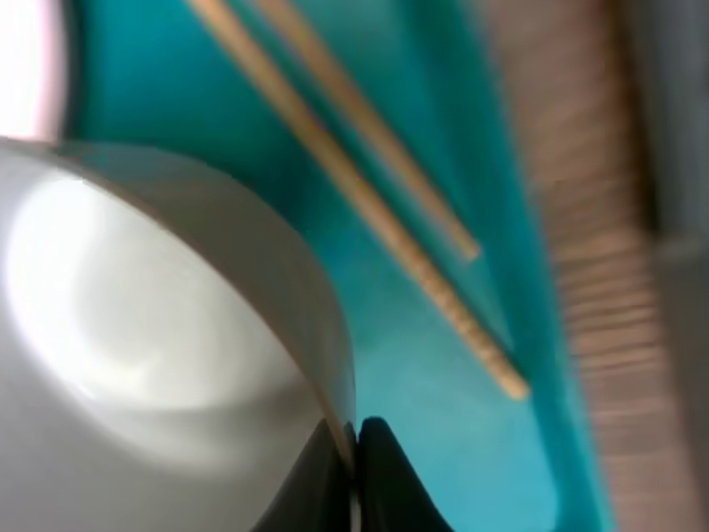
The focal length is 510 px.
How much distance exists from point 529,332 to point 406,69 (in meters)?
0.094

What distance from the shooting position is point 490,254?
16.3 centimetres

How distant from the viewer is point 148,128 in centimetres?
16.1

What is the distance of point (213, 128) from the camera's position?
15.9 cm

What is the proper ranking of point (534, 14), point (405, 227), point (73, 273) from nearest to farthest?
point (73, 273) → point (534, 14) → point (405, 227)

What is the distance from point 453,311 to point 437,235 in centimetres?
2.8

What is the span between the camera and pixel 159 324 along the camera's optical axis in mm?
119

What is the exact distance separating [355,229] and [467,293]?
0.044 m

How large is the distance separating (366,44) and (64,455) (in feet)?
0.440

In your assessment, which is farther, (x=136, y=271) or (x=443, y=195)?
(x=443, y=195)

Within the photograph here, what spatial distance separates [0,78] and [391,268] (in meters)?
0.138

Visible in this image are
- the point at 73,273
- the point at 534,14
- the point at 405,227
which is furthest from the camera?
the point at 405,227

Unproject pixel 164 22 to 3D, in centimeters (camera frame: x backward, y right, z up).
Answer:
(-14.9, -5.7, 7.3)

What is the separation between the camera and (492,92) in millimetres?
146

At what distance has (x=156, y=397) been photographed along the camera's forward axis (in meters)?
0.127

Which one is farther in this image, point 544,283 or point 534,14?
point 544,283

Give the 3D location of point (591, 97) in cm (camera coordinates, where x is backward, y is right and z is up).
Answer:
(-14.6, 6.9, 4.9)

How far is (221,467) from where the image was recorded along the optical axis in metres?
0.129

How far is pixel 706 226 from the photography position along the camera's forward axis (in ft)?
0.511

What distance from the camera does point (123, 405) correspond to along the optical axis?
0.129m

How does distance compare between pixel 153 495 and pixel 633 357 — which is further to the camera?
pixel 633 357

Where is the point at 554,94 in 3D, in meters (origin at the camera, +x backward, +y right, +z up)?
(-0.147, 0.059, 0.050)

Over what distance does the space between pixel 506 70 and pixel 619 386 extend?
11.9 centimetres
